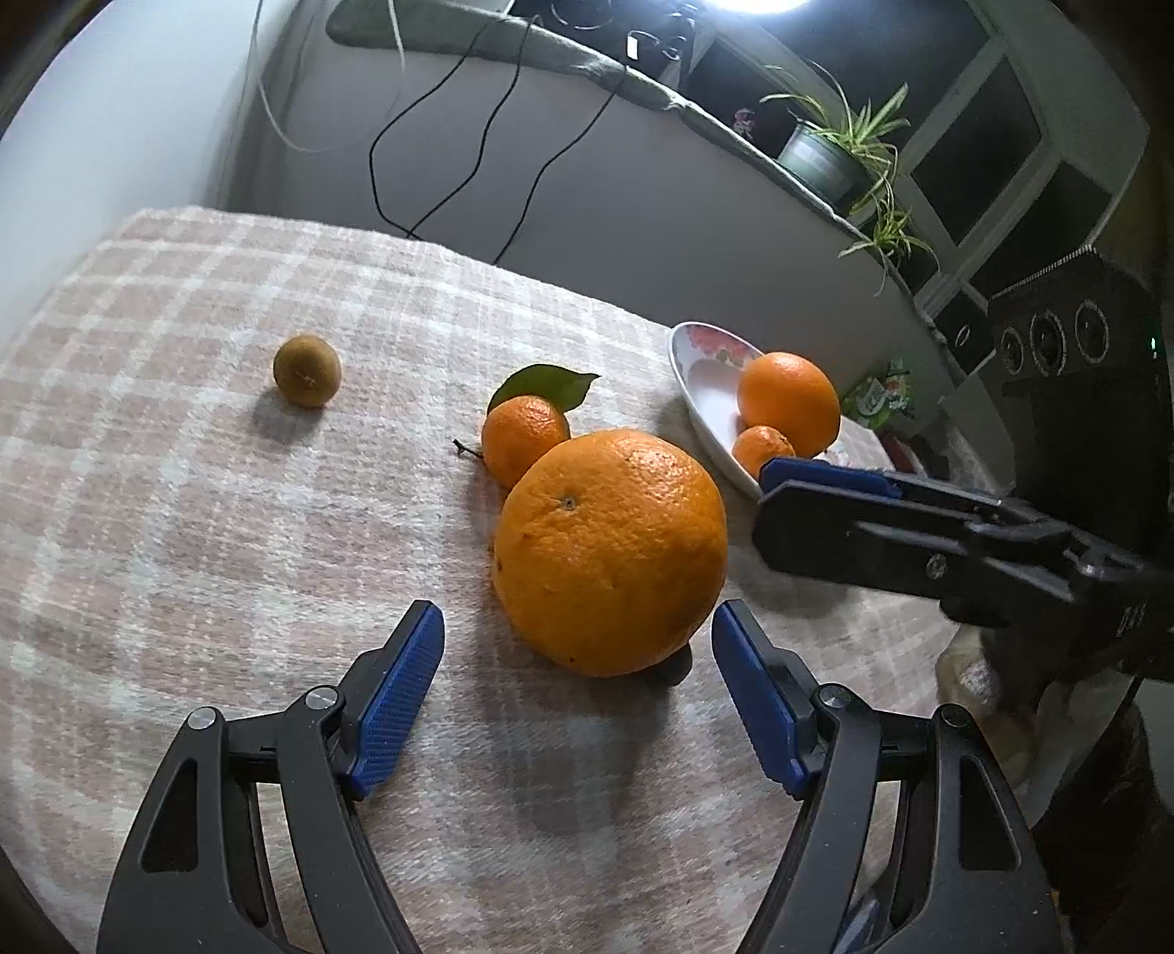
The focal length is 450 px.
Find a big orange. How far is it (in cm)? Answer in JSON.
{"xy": [609, 544], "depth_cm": 10.7}
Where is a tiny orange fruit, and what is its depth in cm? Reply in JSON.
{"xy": [527, 425], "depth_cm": 15.7}
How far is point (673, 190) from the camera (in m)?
0.49
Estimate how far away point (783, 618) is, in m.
0.21
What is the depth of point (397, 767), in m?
0.10
